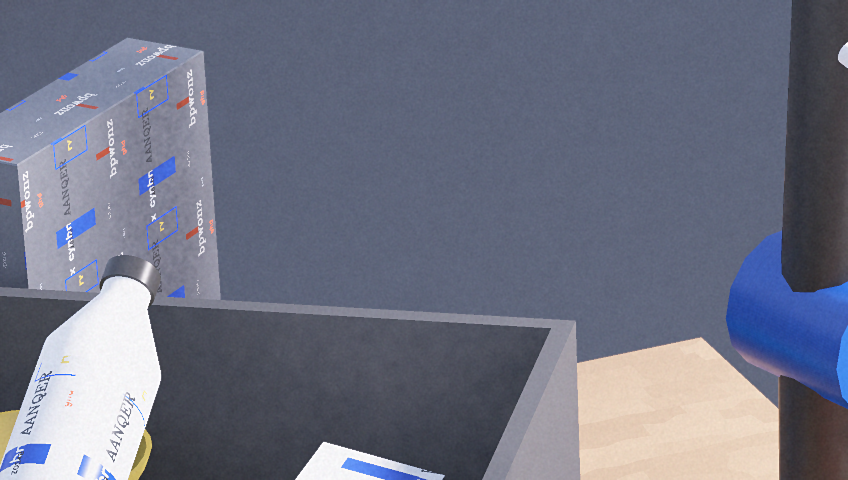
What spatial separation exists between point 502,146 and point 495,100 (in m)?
0.142

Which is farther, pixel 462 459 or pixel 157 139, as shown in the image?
pixel 157 139

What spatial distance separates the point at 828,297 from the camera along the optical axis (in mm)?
2211

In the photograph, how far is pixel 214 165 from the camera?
453.1 centimetres

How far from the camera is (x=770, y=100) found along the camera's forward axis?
15.223 feet

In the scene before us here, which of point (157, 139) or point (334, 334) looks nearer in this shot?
point (334, 334)

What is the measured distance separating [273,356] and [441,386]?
95 millimetres

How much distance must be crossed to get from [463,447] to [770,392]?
1802 mm

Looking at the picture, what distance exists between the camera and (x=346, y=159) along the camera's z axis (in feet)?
14.865

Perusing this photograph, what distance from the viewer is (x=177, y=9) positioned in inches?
196.92

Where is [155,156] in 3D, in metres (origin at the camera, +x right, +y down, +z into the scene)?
(-0.157, -0.049, 2.322)

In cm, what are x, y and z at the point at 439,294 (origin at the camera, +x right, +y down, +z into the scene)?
(1.6, 5.8, 418.3)

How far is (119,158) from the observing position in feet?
7.507

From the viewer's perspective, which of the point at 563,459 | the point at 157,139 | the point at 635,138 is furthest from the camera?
the point at 635,138

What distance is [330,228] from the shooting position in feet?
14.284

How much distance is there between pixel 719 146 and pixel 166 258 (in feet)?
7.303

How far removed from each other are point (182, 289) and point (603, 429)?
0.986ft

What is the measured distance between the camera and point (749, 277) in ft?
7.395

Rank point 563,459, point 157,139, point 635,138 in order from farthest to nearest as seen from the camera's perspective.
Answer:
point 635,138 → point 157,139 → point 563,459

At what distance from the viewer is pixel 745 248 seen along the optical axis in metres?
4.258

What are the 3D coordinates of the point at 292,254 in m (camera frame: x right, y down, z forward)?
(-0.143, 0.016, 4.294)

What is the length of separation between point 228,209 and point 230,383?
2237 mm

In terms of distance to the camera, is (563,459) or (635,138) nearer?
(563,459)
